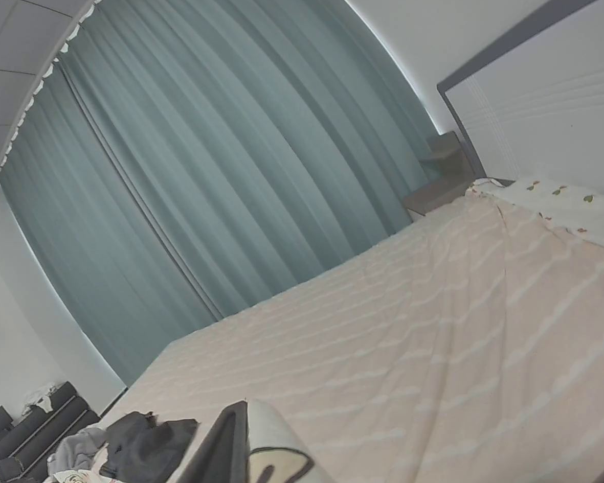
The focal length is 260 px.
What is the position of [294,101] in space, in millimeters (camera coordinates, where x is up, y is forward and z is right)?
(755, 1370, -18)

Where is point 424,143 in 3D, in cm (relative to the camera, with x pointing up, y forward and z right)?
(53.3, 139.8, 67.9)

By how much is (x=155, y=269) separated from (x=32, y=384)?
1.829 metres

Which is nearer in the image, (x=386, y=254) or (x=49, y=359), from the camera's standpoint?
(x=386, y=254)

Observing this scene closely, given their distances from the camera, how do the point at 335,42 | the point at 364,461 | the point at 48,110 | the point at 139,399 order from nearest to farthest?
the point at 364,461, the point at 139,399, the point at 335,42, the point at 48,110

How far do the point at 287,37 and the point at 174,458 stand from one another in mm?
1841

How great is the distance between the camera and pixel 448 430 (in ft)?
0.980

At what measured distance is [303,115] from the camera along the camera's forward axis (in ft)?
4.552

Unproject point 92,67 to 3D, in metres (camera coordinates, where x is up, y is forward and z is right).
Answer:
(1.346, 1.356, -1.439)

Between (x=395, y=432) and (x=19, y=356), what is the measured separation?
3071mm

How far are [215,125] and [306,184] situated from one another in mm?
636

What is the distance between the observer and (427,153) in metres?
1.417

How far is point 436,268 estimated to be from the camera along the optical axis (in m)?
0.646

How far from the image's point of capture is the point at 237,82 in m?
1.357

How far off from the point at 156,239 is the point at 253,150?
91.1cm

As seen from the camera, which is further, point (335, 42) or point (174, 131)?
point (174, 131)

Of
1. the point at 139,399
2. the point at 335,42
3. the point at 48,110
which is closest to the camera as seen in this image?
the point at 139,399

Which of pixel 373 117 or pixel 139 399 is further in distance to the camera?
pixel 373 117

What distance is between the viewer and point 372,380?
483mm

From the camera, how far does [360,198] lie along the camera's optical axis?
1480mm

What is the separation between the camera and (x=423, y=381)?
405mm

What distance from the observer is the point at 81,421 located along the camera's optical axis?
1518 mm

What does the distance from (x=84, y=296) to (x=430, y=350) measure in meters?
2.672
